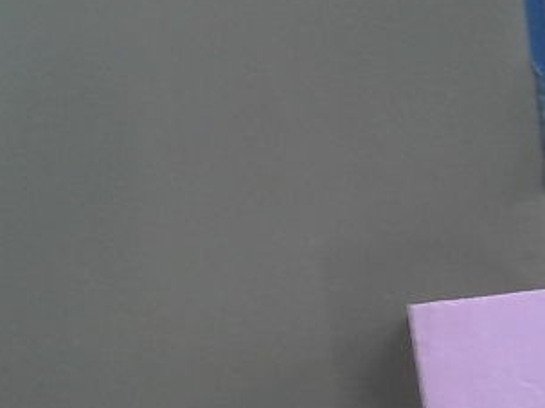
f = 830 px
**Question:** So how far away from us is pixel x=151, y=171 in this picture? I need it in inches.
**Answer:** I'd estimate 16.7 in.

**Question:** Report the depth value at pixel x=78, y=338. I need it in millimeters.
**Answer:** Its depth is about 417 mm.

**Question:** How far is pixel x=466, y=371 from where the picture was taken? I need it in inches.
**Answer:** Somewhere near 12.5 in.

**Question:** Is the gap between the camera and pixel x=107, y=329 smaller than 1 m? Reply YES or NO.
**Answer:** YES.

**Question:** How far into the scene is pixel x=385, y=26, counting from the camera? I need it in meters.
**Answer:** Roughly 0.414 m.

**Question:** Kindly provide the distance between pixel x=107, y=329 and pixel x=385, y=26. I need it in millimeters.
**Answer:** About 202 mm, straight-line.

